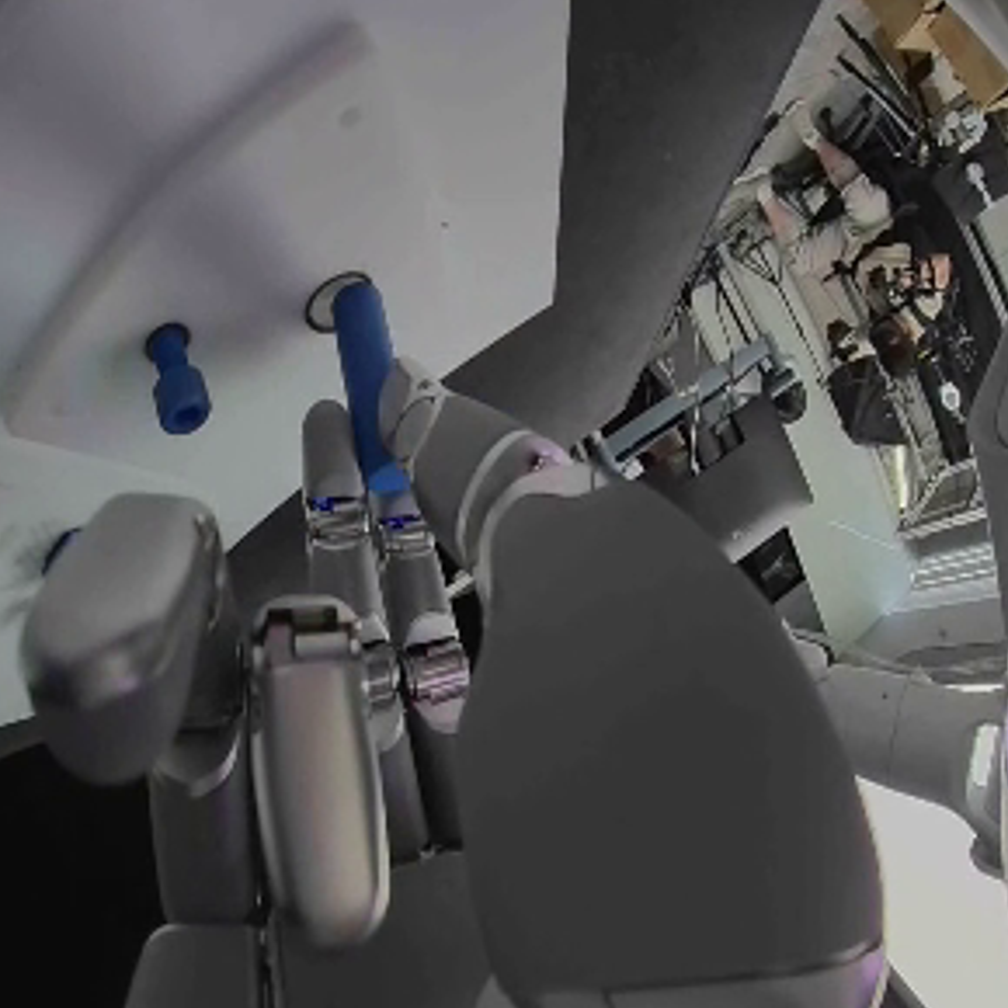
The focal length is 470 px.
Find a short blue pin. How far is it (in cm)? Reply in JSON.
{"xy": [175, 377], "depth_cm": 9.1}
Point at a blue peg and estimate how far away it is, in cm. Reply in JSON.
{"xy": [366, 384], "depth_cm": 13.0}
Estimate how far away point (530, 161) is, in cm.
13.1
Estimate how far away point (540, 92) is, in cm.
10.6
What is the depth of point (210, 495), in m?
0.177
